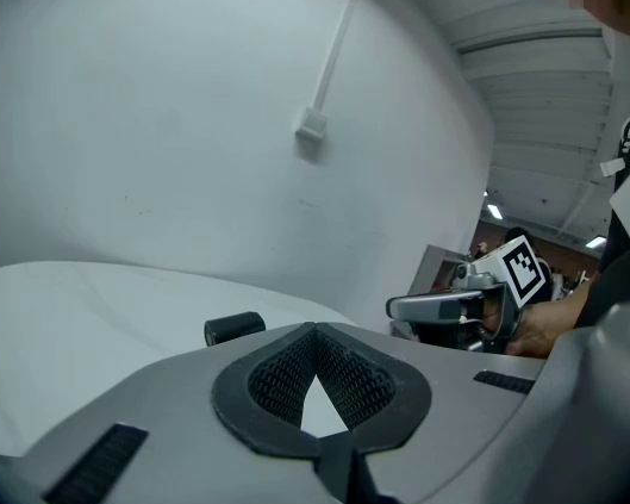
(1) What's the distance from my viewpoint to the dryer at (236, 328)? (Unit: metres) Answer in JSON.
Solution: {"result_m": 0.334}
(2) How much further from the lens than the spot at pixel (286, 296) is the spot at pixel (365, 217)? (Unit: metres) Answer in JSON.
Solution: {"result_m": 0.136}
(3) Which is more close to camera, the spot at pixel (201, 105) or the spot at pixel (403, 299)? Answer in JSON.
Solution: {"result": "spot at pixel (403, 299)"}
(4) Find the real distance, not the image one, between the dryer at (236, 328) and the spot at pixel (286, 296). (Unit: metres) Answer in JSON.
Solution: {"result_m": 0.305}
